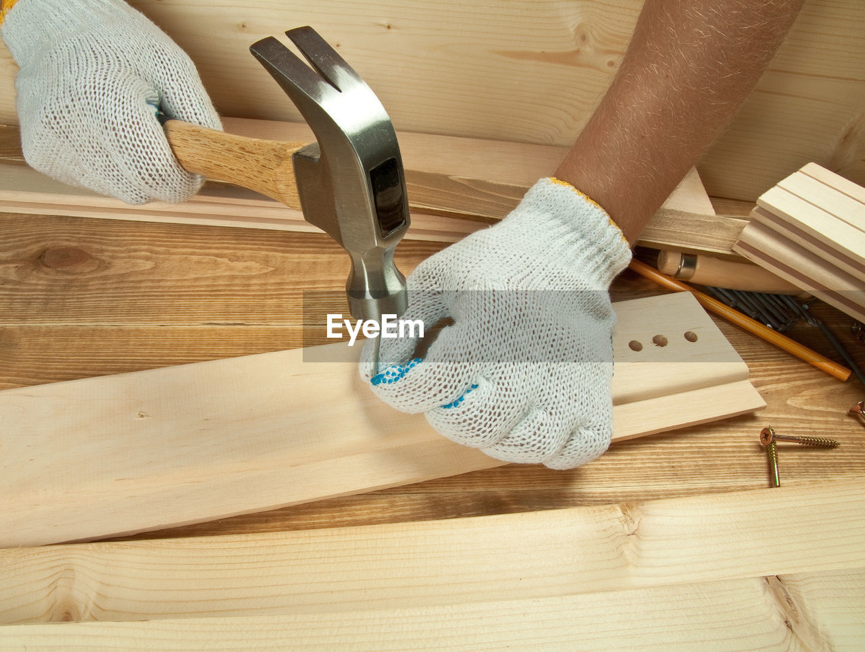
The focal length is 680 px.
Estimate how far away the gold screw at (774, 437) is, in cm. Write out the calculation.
Edges: (759, 440), (838, 442)
Real size ≈ 4.4 cm
Size in the image = √((838 − 759)² + (442 − 440)²) = 79 px
Depth = focal length × real size ÷ size in the image = 680 × 4.4 ÷ 79 = 37.9 cm
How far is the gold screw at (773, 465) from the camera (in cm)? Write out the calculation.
Edges: (770, 441), (777, 487)
Real size ≈ 2.5 cm
Size in the image = √((777 − 770)² + (487 − 441)²) = 47 px
Depth = focal length × real size ÷ size in the image = 680 × 2.5 ÷ 47 = 36.2 cm
